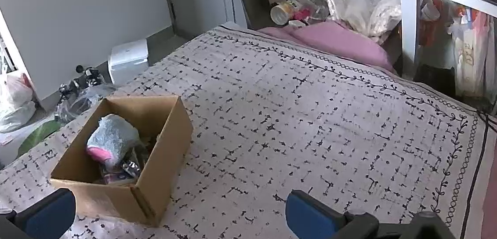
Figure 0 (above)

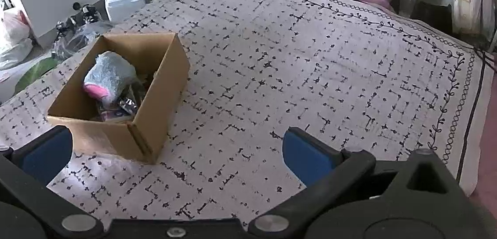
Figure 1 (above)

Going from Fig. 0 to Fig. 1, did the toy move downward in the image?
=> No
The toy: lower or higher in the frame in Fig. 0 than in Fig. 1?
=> Lower
